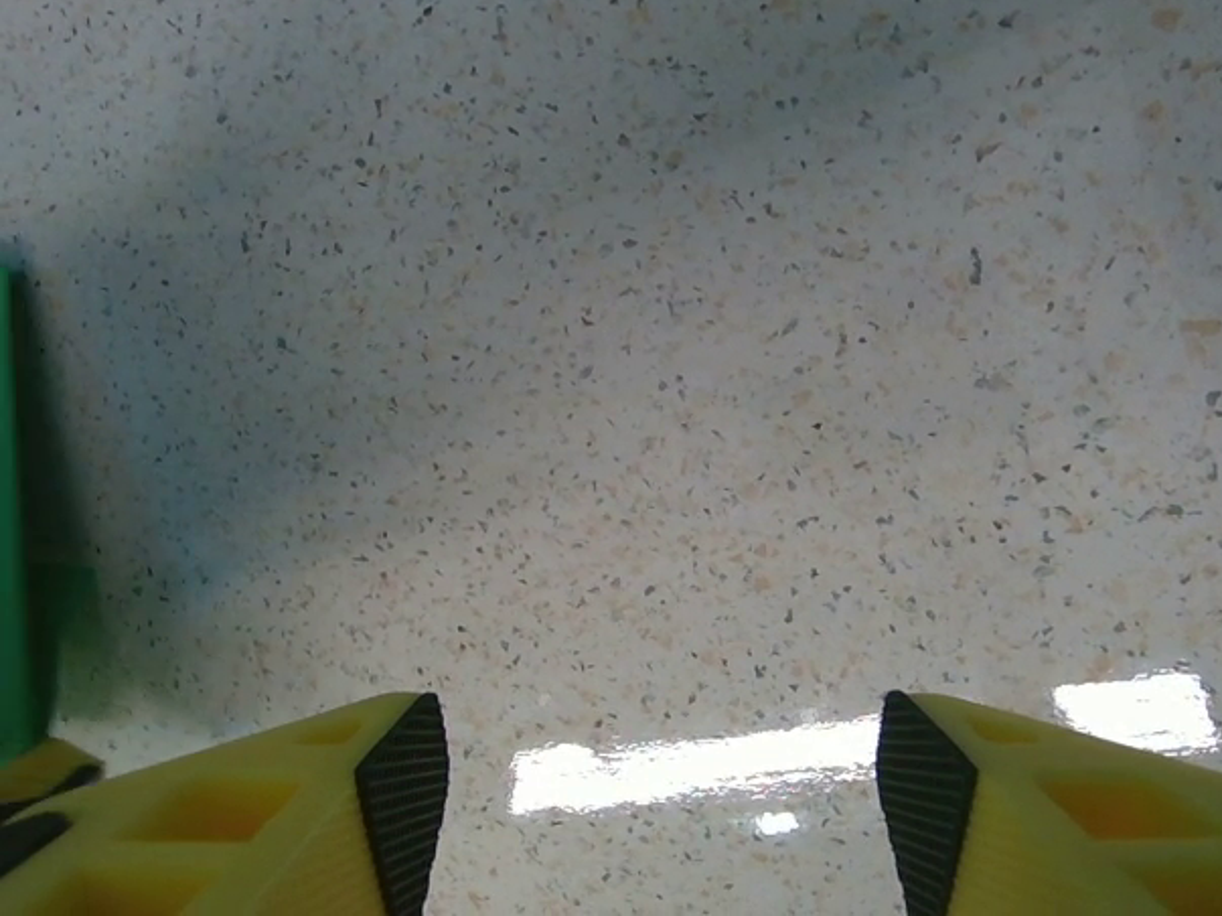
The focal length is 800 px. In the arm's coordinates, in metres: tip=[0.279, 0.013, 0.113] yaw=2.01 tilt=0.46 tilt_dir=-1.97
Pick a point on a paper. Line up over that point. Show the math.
Paper: pixel (11, 511)
Spot straight below the gripper: (798, 529)
Offset right in the picture ≈ -0.264 m
Offset up in the picture ≈ -0.010 m (measured in the arm's xy plane; from this camera angle, the point appears above the landing spot)
Picture right, in the arm's axes = (cos(yaw), sin(yaw)) = (cos(2.01), sin(2.01)) = (-0.425, 0.905)
Picture up, in the arm's axes = (-sin(yaw), cos(yaw)) = (-0.905, -0.425)
Move = offset right × picture right + offset up × picture up = -0.264 × (-0.425, 0.905) + (-0.010) × (-0.905, -0.425) = (0.121, -0.235) m
New position = tip + move = (0.279, 0.013) + (0.121, -0.235) = (0.400, -0.222) m
Length of the move = √(0.121² + (-0.235)²) = 0.264 m
Lined up before the move (within 0.02 m)? 0.264 ≥ 0.02, so no
